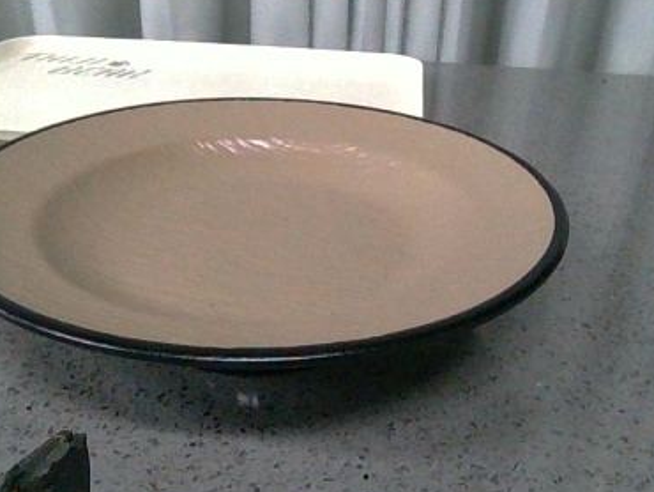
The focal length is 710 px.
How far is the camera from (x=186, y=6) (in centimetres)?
69.5

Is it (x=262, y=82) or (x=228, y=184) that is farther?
(x=262, y=82)

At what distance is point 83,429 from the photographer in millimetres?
209

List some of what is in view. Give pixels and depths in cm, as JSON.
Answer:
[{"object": "tray", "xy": [4, 94], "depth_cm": 54.2}, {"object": "plate", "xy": [251, 216], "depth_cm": 30.5}]

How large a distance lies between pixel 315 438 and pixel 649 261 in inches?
7.86

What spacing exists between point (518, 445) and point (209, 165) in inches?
7.45

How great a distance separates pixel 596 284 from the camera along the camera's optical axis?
307mm

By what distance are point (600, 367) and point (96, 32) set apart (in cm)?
65.5

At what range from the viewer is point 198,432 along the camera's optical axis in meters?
0.210

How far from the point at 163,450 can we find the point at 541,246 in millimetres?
132

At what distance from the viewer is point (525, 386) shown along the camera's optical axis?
23.8 centimetres

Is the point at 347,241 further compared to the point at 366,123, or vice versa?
the point at 366,123

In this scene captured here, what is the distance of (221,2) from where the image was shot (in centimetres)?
71.5

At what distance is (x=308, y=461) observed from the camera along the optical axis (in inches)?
7.91

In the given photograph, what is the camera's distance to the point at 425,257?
268 mm

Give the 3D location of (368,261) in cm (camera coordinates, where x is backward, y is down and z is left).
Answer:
(-27.5, 0.6, -1.6)

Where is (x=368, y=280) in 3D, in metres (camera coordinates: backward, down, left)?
(-0.263, 0.013, -0.015)

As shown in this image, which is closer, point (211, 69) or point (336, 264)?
point (336, 264)
